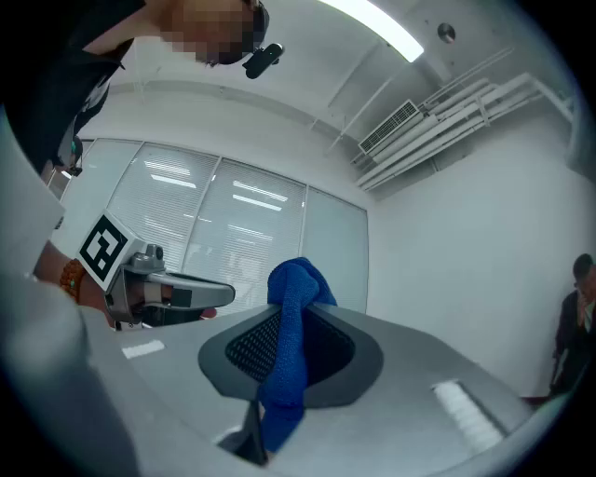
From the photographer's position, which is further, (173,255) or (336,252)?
(336,252)

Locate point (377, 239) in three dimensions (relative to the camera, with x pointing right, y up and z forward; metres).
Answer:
(1.307, -0.095, 2.071)

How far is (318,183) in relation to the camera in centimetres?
191.2

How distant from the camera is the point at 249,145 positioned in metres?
1.657

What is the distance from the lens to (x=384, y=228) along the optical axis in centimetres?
211.7

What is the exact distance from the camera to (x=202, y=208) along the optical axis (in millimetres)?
1279

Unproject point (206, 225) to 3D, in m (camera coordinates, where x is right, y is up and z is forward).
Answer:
(-0.893, 0.080, 1.250)

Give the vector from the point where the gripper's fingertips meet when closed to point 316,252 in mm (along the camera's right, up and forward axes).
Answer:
(236, -167, 1501)

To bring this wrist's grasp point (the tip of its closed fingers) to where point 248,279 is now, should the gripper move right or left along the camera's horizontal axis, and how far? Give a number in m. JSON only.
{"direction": "left", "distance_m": 0.450}

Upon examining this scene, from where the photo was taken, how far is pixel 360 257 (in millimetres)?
1834

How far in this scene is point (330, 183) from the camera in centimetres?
200.2

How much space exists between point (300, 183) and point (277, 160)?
0.442 metres

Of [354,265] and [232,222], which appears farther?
[354,265]

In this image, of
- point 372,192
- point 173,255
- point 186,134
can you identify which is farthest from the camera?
point 372,192

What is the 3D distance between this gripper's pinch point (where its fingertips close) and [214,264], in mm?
1335

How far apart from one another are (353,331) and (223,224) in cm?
148.0

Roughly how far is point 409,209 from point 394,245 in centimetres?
59.5

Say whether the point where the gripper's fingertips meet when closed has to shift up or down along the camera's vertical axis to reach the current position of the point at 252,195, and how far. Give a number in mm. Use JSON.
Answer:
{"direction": "up", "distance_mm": 495}

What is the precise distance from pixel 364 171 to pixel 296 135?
56.62 inches

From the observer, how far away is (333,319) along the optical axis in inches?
2.99

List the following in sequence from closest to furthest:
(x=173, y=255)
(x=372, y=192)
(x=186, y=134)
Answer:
(x=173, y=255)
(x=186, y=134)
(x=372, y=192)

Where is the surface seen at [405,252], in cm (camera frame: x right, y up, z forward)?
(151.2, -26.3, 164.8)

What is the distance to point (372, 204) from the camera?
2.278 m

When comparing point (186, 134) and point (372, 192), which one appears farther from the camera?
point (372, 192)

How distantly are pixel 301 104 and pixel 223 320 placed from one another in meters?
2.830

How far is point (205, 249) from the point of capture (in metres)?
1.189

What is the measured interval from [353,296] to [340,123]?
9.027 feet
